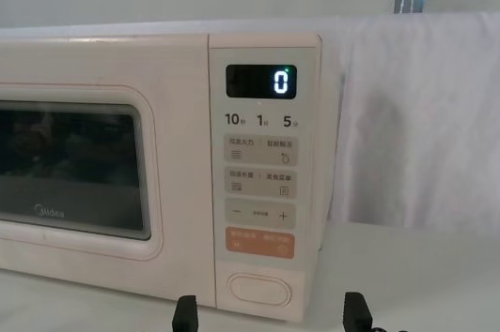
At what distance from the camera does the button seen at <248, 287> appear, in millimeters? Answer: Around 332 mm.
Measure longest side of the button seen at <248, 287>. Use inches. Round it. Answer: I'd say 2 in.
